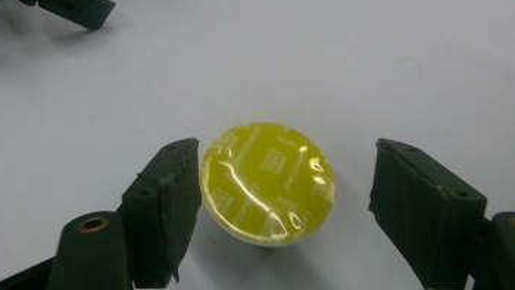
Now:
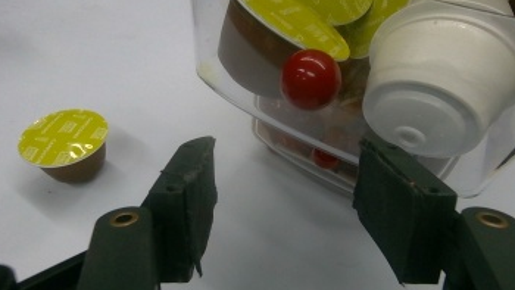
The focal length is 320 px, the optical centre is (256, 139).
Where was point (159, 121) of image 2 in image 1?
[360, 143]
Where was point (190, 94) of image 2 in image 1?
[399, 104]
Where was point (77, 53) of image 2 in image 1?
[235, 5]
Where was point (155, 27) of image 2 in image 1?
out of view
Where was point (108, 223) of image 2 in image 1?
on the gripper
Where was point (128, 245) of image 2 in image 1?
on the gripper
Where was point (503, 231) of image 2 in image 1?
on the gripper
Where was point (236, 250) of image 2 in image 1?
out of view
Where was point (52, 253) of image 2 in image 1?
out of view
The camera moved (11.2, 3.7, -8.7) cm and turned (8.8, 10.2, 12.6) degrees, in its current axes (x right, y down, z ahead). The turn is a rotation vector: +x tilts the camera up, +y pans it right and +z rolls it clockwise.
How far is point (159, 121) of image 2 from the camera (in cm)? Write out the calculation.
In image 1: (360, 143)
Lens distortion: small
Without the rotation = (360, 143) rotated by (-8.8, -10.2, -12.6) degrees = (305, 175)
Shift in x = 305 - 159 = 146 px
Pixels from centre = 305 - 256 = 49 px
Depth = (focal length × move right - pixels from centre × move ahead) / shift = (320 × 11.2 - 49 × (-8.7)) / 146 = (3584 - (-426.3)) / 146 = 4010.3 / 146 = 27.5 cm
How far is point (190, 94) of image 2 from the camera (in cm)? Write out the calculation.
In image 1: (399, 104)
Lens distortion: small
Without the rotation = (399, 104) rotated by (-8.8, -10.2, -12.6) degrees = (329, 131)
Shift in x = 329 - 190 = 139 px
Pixels from centre = 329 - 256 = 73 px
Depth = (focal length × move right - pixels from centre × move ahead) / shift = (320 × 11.2 - 73 × (-8.7)) / 139 = (3584 - (-635.1)) / 139 = 4219.1 / 139 = 30.4 cm
